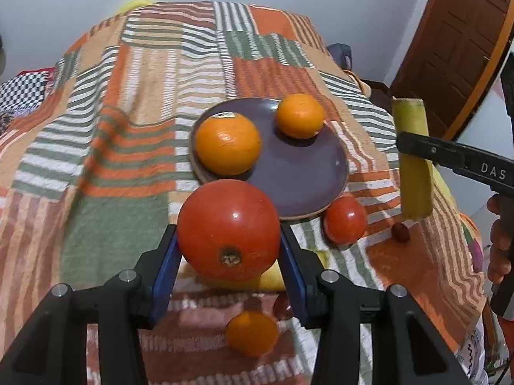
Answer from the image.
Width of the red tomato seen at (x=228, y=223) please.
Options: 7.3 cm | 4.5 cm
4.5 cm
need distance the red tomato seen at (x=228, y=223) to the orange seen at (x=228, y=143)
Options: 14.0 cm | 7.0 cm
14.0 cm
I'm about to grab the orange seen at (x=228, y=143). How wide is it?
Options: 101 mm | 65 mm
65 mm
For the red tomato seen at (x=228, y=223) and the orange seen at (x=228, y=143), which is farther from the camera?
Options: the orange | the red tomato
the orange
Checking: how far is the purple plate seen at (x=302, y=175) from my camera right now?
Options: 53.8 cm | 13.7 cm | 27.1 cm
27.1 cm
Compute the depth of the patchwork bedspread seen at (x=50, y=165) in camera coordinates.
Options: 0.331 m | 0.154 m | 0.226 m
0.226 m
